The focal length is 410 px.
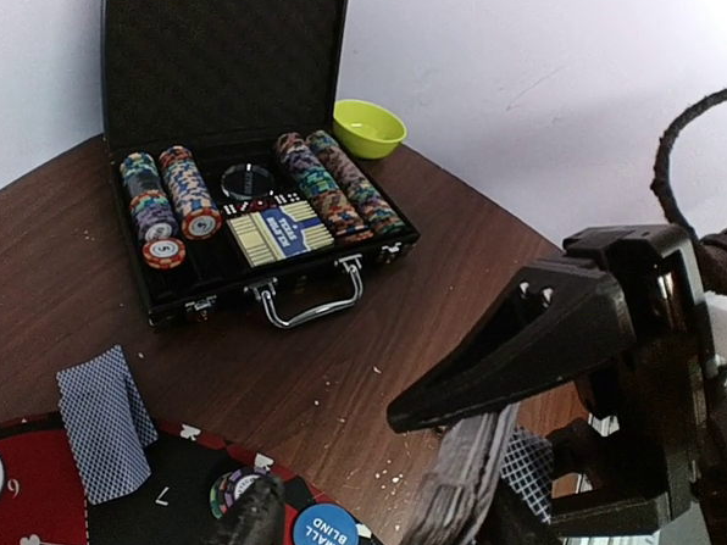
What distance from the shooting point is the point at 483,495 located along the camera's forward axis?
0.246 feet

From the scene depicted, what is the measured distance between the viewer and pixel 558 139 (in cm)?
57.4

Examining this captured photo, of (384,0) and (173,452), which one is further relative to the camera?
(384,0)

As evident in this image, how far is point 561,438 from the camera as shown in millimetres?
146

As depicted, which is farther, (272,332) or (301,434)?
(272,332)

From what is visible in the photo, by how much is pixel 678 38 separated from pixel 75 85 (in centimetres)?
78.8

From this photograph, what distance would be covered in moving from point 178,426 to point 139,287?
0.12 meters

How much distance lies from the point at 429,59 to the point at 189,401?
0.60 metres

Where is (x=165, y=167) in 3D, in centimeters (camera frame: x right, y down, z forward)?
(-20.8, -11.1, 38.8)

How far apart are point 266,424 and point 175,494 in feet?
0.30

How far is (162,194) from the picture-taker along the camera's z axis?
0.36 m

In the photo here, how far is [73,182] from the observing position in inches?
15.04

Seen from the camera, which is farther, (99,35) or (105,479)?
(99,35)

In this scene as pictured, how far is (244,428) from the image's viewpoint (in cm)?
29.2

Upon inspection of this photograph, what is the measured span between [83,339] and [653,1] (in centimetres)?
76.9

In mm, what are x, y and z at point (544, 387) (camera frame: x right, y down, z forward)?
(49, 31, 100)

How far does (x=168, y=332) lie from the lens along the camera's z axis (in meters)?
0.32

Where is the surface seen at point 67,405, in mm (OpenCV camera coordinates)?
(-221, 96, 241)

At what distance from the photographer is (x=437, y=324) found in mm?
423

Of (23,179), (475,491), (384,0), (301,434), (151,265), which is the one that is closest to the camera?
(475,491)

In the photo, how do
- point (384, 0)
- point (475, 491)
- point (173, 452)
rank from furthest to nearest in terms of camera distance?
point (384, 0), point (173, 452), point (475, 491)

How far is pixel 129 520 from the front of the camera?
8.43 inches

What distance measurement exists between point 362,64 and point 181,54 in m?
0.38
